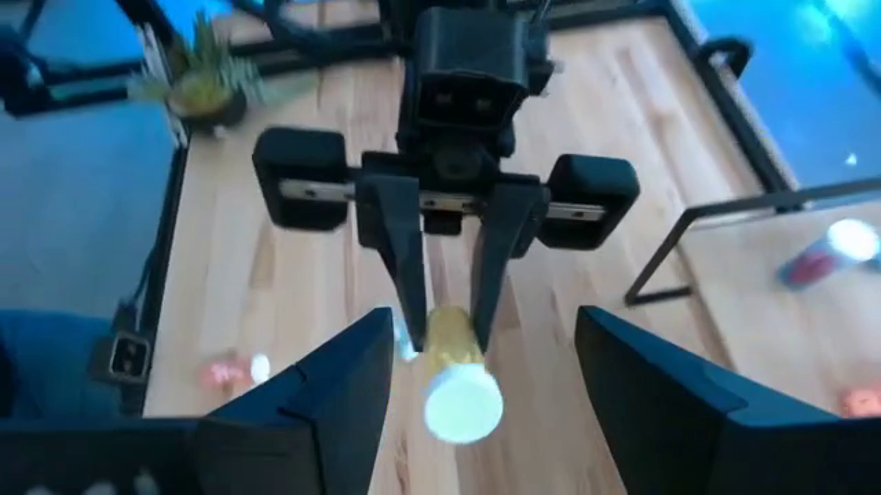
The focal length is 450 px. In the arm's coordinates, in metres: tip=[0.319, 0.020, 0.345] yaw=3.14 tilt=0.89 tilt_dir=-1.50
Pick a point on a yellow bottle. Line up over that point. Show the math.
Yellow bottle: at (463, 393)
Where the gripper would land: (494, 457)
Offset right in the image: about -0.009 m
Offset up in the image: about -0.011 m (measured parallel to the ground, though from here the point appears above the landing spot)
Image right, in the arm's axes = (cos(yaw), sin(yaw)) = (cos(3.14), sin(3.14)) = (-1.000, 0.002)
Image up, in the arm's axes = (-sin(yaw), cos(yaw)) = (-0.002, -1.000)
Move = offset right * image right + offset up * image up = -0.009 * (-1.000, 0.002) + (-0.011) * (-0.002, -1.000) = (0.009, 0.011) m
Target = tip + move = (0.319, 0.020) + (0.009, 0.011) = (0.328, 0.031) m
Length of the move = sqrt(0.009^2 + 0.011^2) = 0.014 m
Lined up before moving (within 0.02 m)? 0.014 < 0.02, so yes
